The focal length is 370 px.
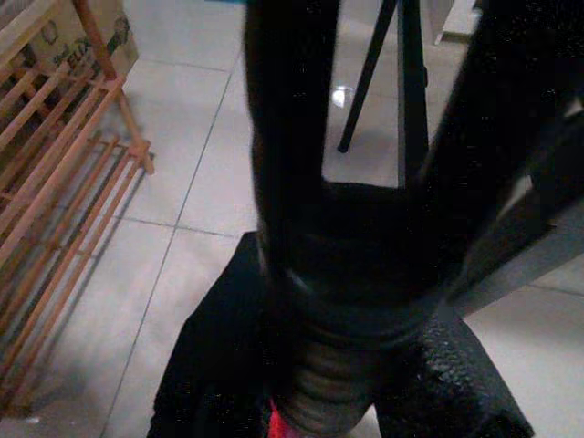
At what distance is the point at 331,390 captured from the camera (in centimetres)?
6.2

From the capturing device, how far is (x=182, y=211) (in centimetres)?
82.3

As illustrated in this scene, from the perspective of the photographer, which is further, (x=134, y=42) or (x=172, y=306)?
(x=134, y=42)

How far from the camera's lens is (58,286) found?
0.709 m

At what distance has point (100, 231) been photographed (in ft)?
2.480

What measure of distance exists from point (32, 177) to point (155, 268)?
0.280 m

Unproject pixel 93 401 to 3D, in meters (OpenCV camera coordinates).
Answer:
(-0.344, 0.311, 0.629)

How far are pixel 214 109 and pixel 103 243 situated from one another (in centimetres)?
44.1

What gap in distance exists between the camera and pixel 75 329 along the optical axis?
26.79 inches

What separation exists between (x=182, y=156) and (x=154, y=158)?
0.064m

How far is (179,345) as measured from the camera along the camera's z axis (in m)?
0.060

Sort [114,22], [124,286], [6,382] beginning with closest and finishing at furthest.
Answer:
[6,382]
[124,286]
[114,22]

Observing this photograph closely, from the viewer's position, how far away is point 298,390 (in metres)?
0.066

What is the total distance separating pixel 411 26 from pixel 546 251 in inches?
14.03

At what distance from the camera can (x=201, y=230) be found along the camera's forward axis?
2.637 feet

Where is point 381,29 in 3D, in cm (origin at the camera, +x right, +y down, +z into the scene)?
(15.5, -33.9, 66.7)

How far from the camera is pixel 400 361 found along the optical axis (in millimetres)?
60

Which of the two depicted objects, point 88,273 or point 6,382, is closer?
point 6,382

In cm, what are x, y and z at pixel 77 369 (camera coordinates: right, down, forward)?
(-38.5, 26.6, 65.0)

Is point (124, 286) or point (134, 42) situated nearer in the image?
point (124, 286)

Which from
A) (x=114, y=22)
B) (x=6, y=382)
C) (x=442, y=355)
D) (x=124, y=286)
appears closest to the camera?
(x=442, y=355)

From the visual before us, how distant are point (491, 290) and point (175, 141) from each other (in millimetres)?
853

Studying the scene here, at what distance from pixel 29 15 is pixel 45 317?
50.2 centimetres
